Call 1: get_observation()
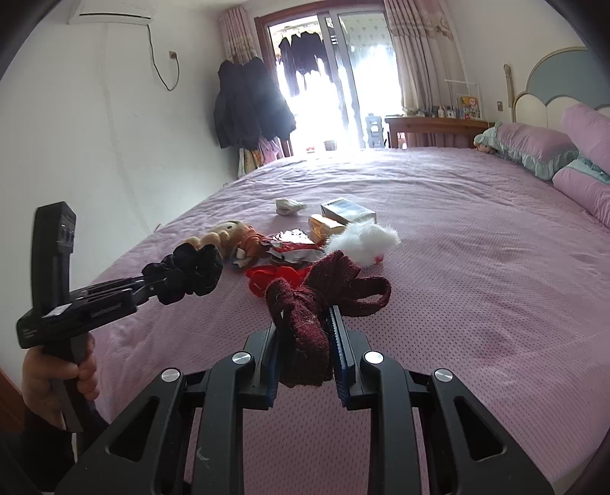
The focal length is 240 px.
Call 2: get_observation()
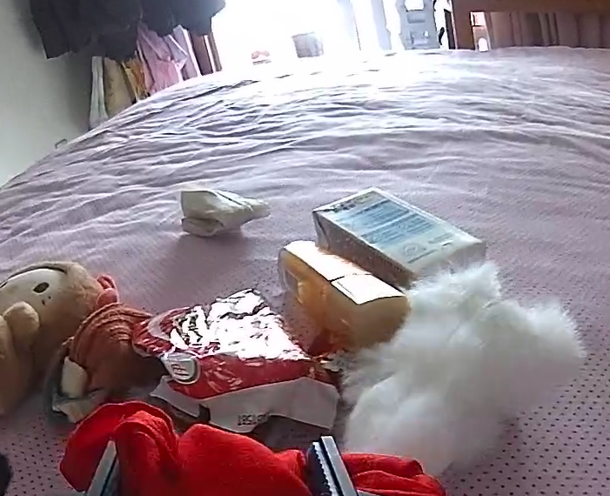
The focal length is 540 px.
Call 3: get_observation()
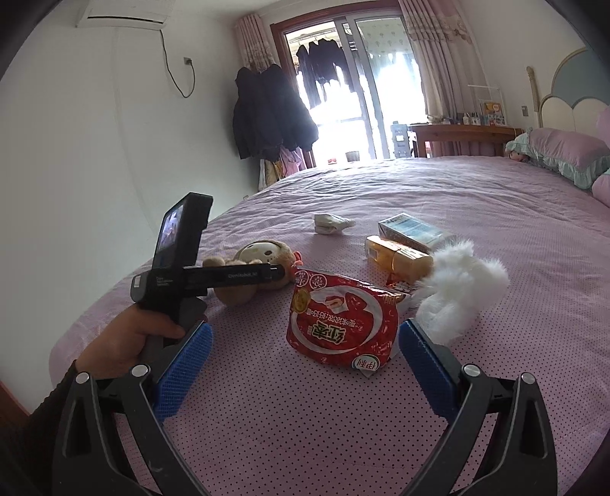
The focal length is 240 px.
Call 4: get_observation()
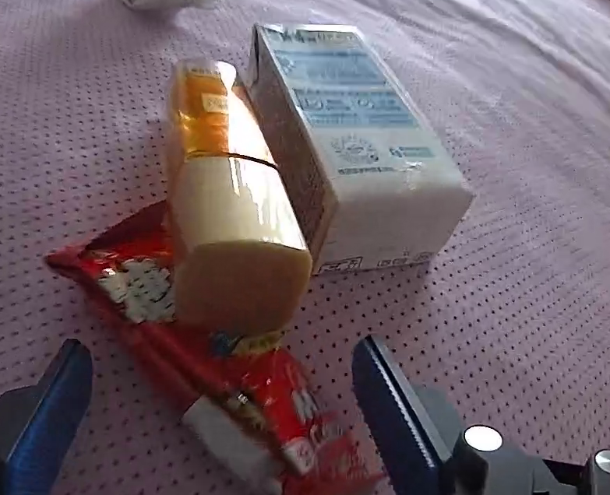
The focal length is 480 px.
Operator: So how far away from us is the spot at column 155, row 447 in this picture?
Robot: About 11.1 centimetres
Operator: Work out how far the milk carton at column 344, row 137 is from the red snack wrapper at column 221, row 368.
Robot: About 8.2 centimetres
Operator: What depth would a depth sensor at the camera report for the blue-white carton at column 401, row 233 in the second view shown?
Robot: About 30.4 centimetres
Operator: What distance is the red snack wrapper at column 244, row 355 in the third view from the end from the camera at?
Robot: About 21.2 centimetres
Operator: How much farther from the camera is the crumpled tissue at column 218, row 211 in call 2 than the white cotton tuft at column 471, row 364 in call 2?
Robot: About 22.7 centimetres
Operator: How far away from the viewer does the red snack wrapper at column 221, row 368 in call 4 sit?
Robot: About 11.0 centimetres
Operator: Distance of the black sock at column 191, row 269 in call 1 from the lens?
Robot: About 20.8 centimetres
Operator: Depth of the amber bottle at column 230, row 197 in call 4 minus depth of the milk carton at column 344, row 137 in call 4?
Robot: About -4.0 centimetres
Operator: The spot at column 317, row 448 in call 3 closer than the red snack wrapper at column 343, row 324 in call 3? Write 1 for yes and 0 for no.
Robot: 1
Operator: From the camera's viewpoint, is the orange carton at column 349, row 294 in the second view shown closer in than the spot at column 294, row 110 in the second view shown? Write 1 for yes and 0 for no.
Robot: 1
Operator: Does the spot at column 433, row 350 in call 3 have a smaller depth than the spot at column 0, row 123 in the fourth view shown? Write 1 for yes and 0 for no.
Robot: 1
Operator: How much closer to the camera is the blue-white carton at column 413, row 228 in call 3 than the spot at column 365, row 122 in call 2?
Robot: 41.4 centimetres
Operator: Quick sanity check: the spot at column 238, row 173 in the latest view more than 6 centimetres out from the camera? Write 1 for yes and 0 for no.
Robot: 1
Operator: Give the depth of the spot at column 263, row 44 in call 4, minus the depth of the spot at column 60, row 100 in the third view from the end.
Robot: -187.6 centimetres
